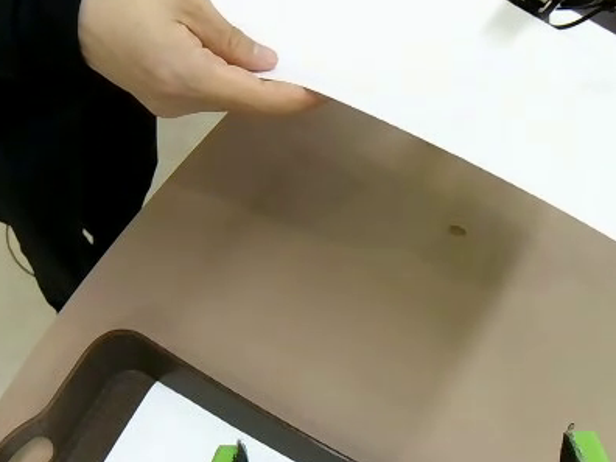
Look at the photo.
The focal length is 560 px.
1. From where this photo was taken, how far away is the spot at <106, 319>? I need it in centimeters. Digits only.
41.5
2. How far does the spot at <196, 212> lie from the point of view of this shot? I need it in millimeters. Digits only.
470
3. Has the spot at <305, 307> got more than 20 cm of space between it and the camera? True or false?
true
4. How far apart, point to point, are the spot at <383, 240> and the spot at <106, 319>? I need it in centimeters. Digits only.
23.8
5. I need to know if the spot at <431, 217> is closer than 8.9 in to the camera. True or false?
false
